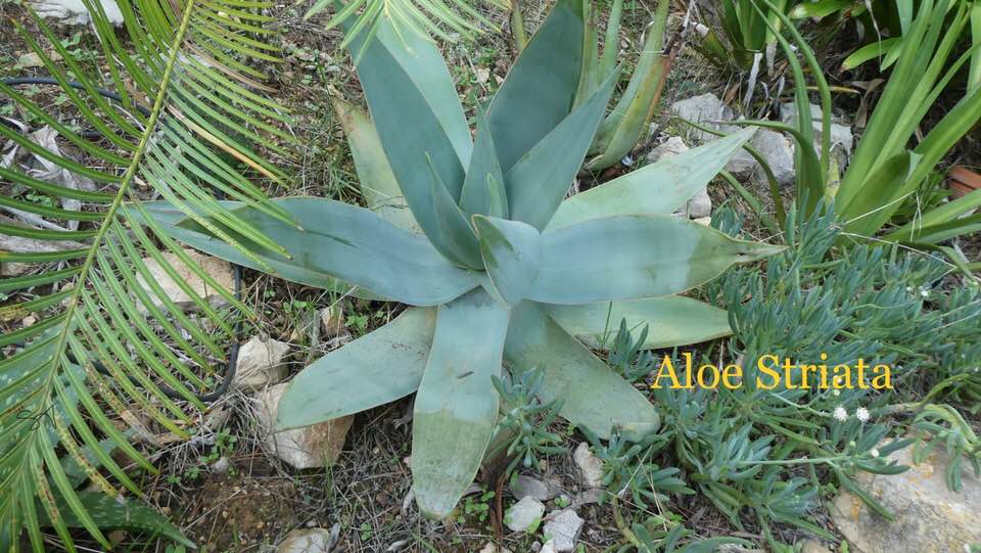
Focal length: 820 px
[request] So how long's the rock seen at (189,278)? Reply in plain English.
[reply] around 126 millimetres
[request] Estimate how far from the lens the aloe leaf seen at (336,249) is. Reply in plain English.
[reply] Approximately 917 millimetres.
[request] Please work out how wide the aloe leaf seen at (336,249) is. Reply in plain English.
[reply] Roughly 96 millimetres.
